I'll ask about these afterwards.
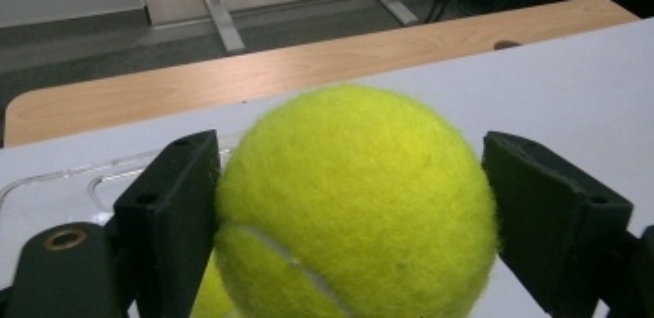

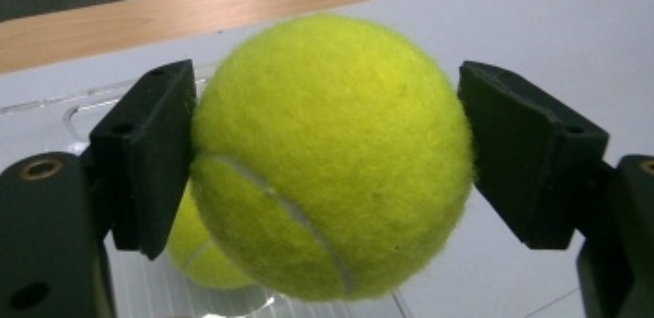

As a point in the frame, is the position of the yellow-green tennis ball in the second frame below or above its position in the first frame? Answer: Above
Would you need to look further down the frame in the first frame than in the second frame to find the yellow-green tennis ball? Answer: Yes
